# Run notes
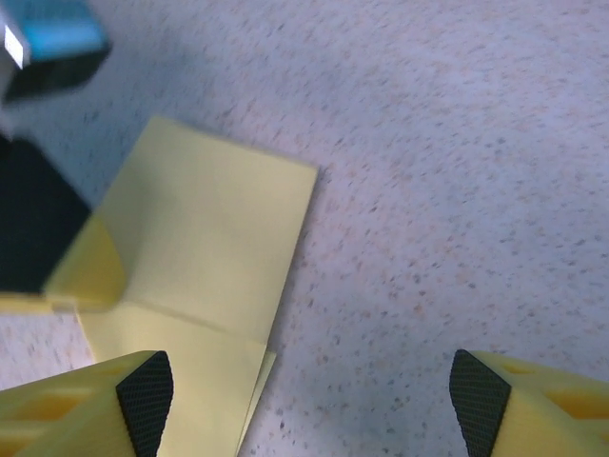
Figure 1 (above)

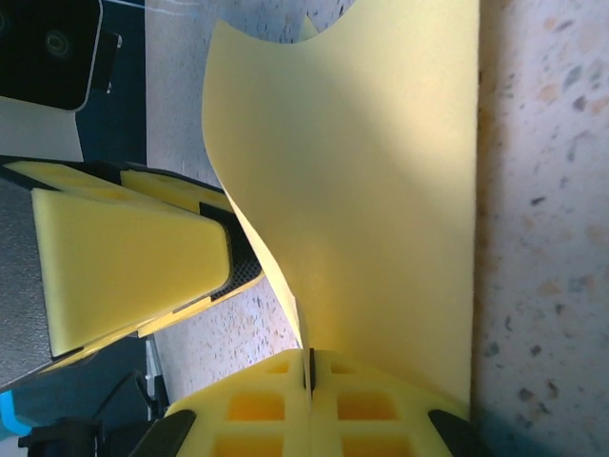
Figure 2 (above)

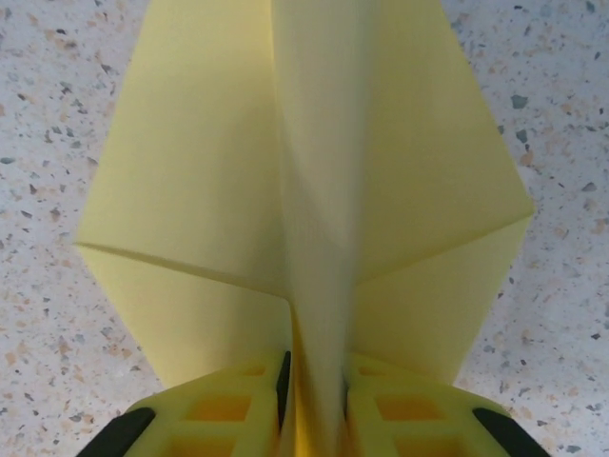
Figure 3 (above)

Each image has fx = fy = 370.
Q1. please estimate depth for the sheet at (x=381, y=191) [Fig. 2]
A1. Approx. 80 millimetres.

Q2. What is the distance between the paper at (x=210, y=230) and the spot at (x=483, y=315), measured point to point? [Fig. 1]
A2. Approx. 149 millimetres.

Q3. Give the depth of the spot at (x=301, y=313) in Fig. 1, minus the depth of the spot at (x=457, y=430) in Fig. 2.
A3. 130 millimetres.

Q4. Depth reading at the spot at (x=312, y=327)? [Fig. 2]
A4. Approx. 102 millimetres.

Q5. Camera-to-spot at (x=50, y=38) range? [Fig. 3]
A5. Approx. 92 millimetres.

